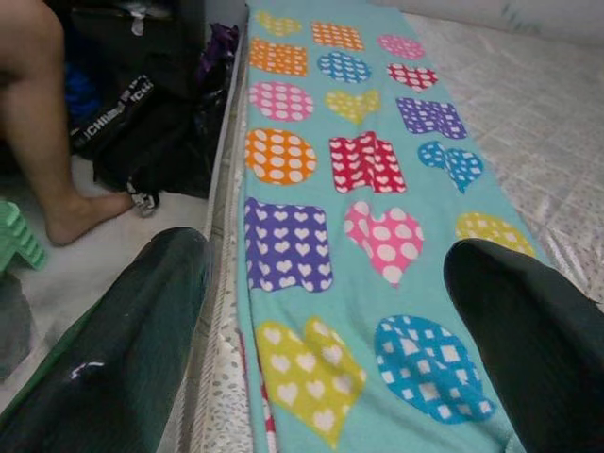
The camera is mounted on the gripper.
Tell me the distance between the camera and the spot at [120, 293]. (in mm) Tell me briefly.

Maybe 68 millimetres.

hey which is further back, the spot at [236, 306] or the spot at [276, 71]
Tell me briefly.

Looks like the spot at [276, 71].

When you look at this photo, can you tell me which of the two, the spot at [226, 165] or the spot at [240, 417], is positioned farther away from the camera that took it? Tell me briefly.

Probably the spot at [226, 165].

I'd like to know the distance between the spot at [136, 217] and the spot at [120, 293]. (in mm) Tell me briefly.

approx 1028 millimetres

Give me the depth of the spot at [136, 217]. (in mm) Answer in a sentence.

I'd say 1009 millimetres.

Could you work out the distance between the spot at [98, 215] and the spot at [276, 71] in mm? Tell me briefly.

Around 548 millimetres, point to point.

